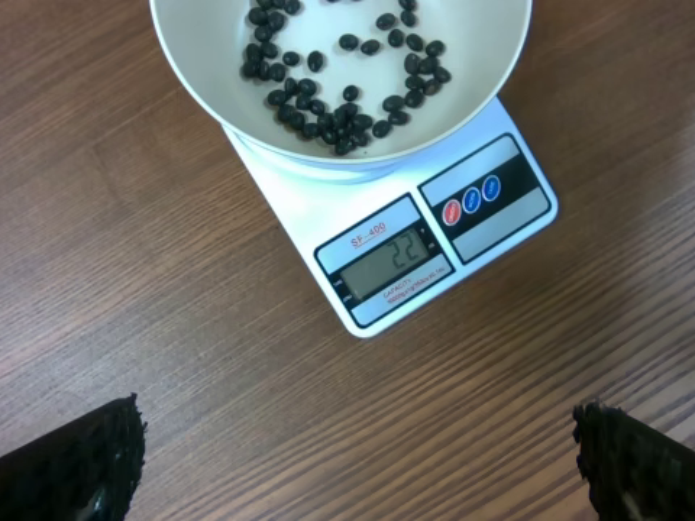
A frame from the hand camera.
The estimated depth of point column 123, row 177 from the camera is 30.2 cm.
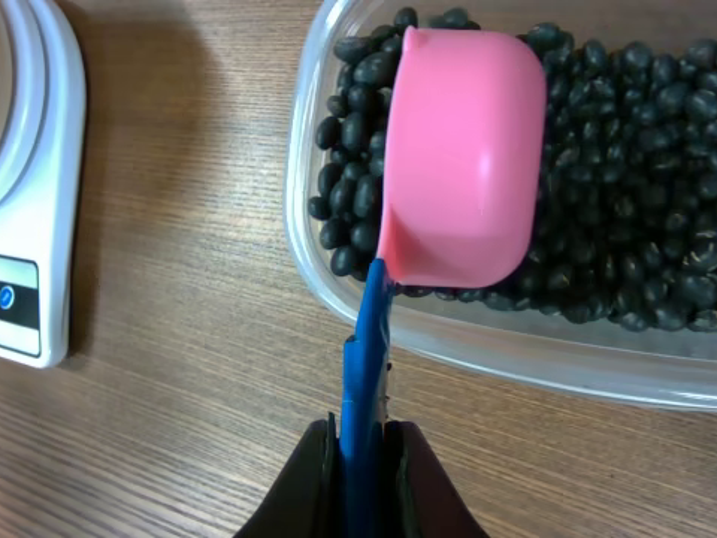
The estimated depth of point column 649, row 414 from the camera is 17.5 cm.
